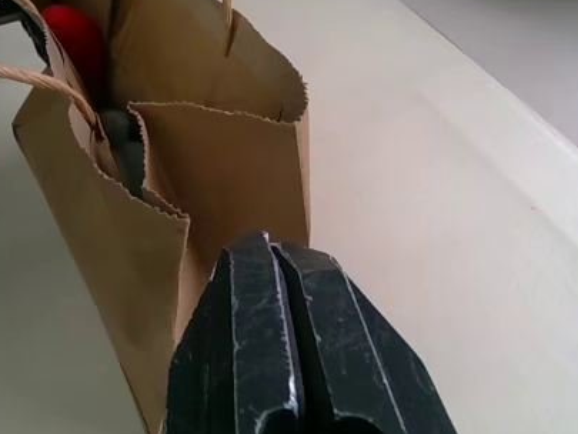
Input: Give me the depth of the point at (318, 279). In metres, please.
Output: Approximately 0.076m.
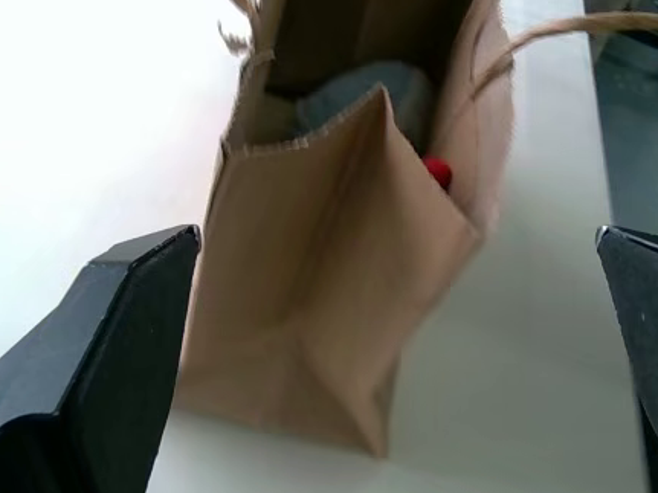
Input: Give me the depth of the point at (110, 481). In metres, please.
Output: Approximately 0.069m.
